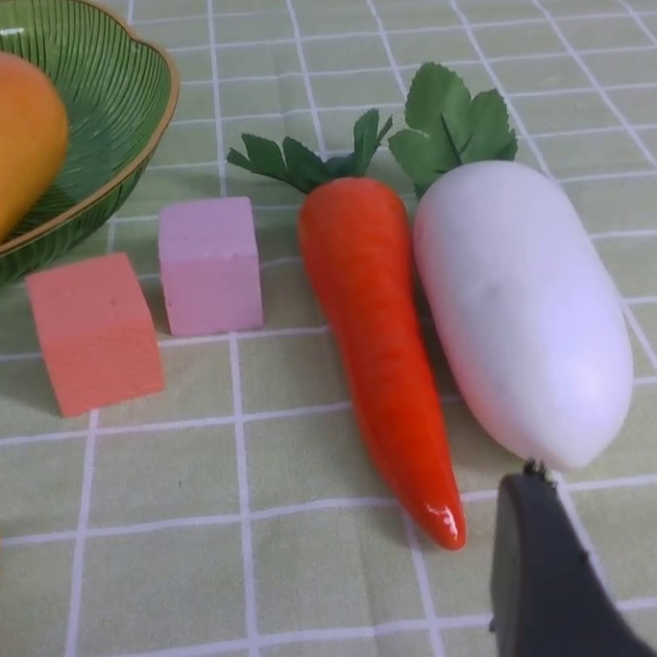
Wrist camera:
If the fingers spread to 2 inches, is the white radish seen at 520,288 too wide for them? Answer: yes
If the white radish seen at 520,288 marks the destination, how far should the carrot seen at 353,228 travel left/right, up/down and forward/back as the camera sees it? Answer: right 1.9 inches, down 1.0 inches and back 1.9 inches
